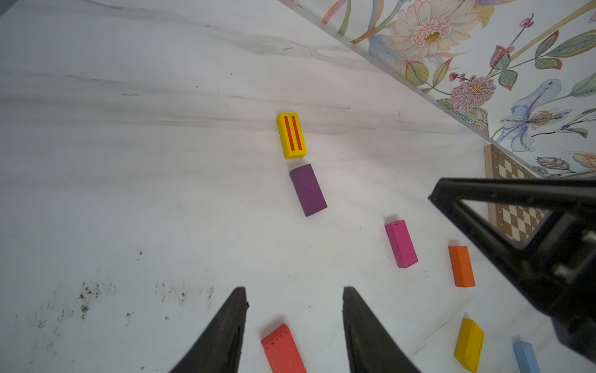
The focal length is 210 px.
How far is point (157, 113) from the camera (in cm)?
23.4
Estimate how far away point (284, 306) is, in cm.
23.6
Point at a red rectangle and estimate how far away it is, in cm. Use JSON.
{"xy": [283, 350], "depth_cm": 21.1}
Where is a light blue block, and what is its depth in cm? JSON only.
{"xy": [526, 356], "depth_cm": 35.1}
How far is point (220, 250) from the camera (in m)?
0.225
